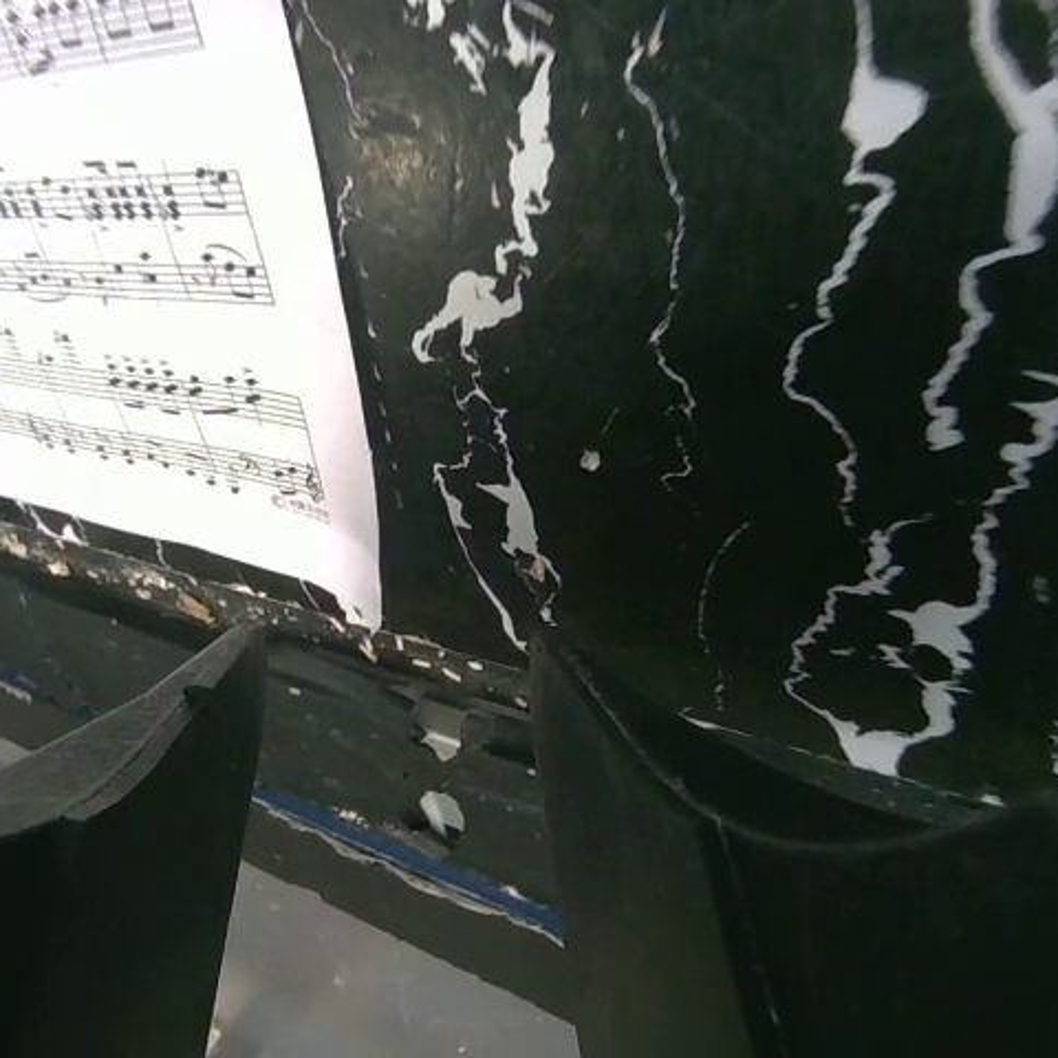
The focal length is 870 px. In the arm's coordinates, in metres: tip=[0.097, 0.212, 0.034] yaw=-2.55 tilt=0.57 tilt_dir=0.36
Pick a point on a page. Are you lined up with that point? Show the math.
Page: pixel (38, 221)
Spot straight below the gripper: (466, 567)
Gap right in the image ≈ -0.099 m
Gap up in the image ≈ 0.046 m
Image right, in the arm's axes = (cos(yaw), sin(yaw)) = (cos(-2.55), sin(-2.55)) = (-0.830, -0.558)
Image up, in the arm's axes = (-sin(yaw), cos(yaw)) = (0.558, -0.830)
Move = gap right * image right + gap up * image up = -0.099 * (-0.830, -0.558) + 0.046 * (0.558, -0.830) = (0.108, 0.017) m
Goal = tip + move = (0.097, 0.212) + (0.108, 0.017) = (0.205, 0.229) m
Distance to move = sqrt(0.108^2 + 0.017^2) = 0.109 m
Lined up (within 0.02 m)? 0.109 >= 0.02, so no
